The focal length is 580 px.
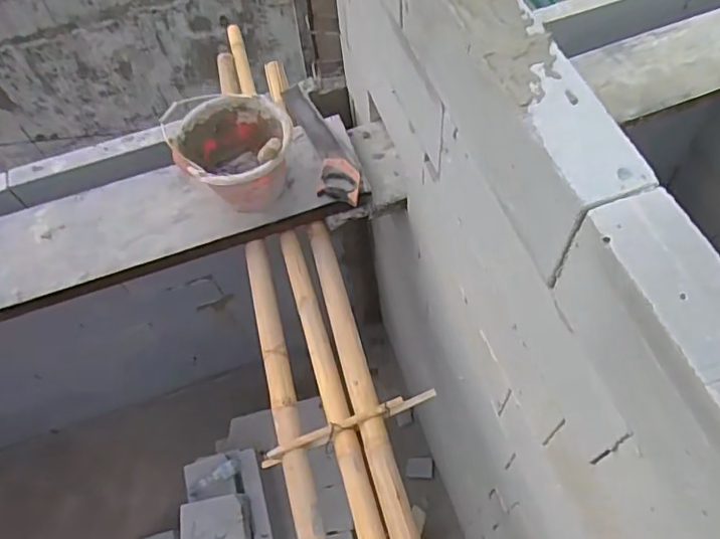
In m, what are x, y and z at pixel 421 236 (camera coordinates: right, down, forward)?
(0.170, -0.090, 1.579)

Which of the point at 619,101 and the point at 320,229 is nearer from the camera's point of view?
the point at 320,229

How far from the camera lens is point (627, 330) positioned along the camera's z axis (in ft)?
2.12

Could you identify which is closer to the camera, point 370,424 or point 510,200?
point 510,200

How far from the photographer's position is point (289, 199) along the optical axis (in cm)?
156.3

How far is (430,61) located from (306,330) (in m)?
0.73

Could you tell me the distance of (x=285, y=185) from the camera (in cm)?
158.2

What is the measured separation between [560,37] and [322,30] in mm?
1199

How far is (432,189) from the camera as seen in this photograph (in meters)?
1.29

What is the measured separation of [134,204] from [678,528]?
146.1 cm

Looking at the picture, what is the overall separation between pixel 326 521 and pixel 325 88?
175.4 centimetres

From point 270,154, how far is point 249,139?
0.971 ft

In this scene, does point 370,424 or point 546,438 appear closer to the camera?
point 546,438

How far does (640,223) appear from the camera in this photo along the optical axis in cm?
63.7

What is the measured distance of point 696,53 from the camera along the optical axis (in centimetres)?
186.4

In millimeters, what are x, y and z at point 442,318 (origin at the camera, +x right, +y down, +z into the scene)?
(239, 141, 1658)

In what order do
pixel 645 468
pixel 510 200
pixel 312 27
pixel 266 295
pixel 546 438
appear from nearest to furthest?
pixel 645 468
pixel 510 200
pixel 546 438
pixel 266 295
pixel 312 27

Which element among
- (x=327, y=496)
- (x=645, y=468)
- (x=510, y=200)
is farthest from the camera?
(x=327, y=496)

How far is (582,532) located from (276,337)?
2.612ft

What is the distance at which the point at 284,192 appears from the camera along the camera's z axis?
5.168ft

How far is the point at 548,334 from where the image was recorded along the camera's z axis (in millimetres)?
881

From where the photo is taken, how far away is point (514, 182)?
2.715 feet

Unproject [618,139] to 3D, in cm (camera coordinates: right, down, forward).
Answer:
(31.7, -15.9, 70.4)
